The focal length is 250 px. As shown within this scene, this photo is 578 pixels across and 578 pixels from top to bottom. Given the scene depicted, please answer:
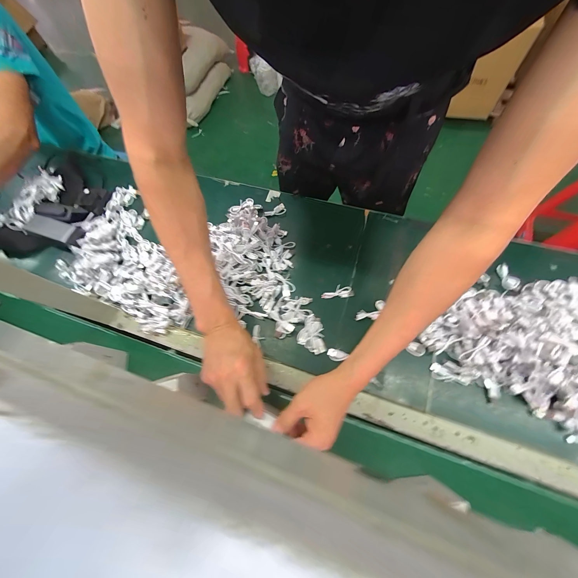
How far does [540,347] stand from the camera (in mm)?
392

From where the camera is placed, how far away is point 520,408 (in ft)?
1.40

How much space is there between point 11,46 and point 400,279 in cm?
104.9

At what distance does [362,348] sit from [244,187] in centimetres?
52.4

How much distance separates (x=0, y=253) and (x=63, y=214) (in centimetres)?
18.8

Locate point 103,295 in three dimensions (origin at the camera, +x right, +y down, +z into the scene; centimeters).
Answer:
(-41.2, 1.4, 55.3)

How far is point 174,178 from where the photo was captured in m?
0.33

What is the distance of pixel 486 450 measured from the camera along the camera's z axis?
40.6 centimetres

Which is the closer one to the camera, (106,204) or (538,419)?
(538,419)

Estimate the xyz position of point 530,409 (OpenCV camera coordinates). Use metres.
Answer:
(0.405, 0.202, 0.419)

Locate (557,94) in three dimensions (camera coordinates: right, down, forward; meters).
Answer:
(0.200, -0.144, 0.185)

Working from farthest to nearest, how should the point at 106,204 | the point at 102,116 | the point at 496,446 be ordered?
the point at 102,116 > the point at 106,204 > the point at 496,446

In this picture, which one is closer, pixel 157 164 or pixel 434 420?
pixel 157 164

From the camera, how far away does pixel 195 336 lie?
513mm

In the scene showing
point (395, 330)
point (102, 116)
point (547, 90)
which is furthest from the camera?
point (102, 116)

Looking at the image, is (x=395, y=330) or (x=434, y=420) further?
(x=434, y=420)

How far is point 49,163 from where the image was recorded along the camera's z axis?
27.27 inches

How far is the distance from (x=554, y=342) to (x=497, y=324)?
8.3 cm

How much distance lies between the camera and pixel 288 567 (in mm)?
510

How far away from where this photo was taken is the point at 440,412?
16.89 inches

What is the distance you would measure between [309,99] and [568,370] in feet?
2.17

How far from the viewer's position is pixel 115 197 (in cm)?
66.9

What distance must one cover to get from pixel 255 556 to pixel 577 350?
2.303 ft
